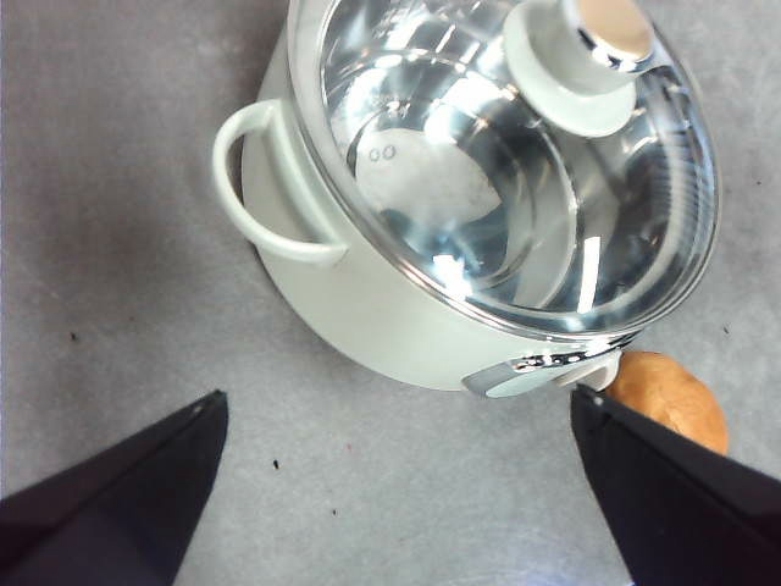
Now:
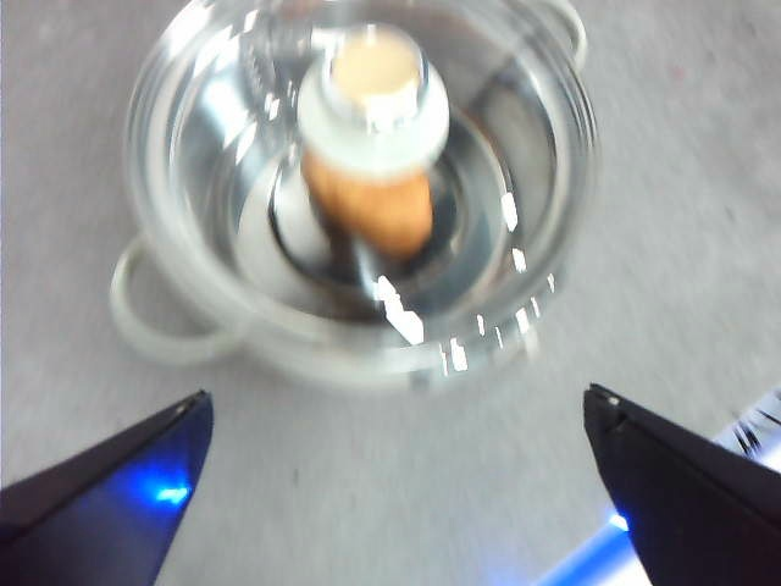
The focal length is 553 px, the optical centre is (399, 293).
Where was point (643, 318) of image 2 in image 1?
hidden
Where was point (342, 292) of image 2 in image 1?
hidden
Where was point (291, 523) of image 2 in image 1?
on the gripper
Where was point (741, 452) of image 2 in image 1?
hidden
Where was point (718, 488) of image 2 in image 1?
on the gripper
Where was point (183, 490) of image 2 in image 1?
moved
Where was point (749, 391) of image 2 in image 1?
hidden
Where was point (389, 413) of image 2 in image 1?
[397, 416]
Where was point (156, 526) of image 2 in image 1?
on the gripper
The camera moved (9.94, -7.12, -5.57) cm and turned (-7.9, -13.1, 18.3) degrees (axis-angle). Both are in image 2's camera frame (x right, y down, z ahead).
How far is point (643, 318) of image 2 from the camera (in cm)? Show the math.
In image 1: hidden, so can't triangulate
Depth by eye ≈ 42.4 cm
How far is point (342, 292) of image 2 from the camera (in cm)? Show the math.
In image 1: hidden, so can't triangulate
Depth by eye ≈ 38.4 cm
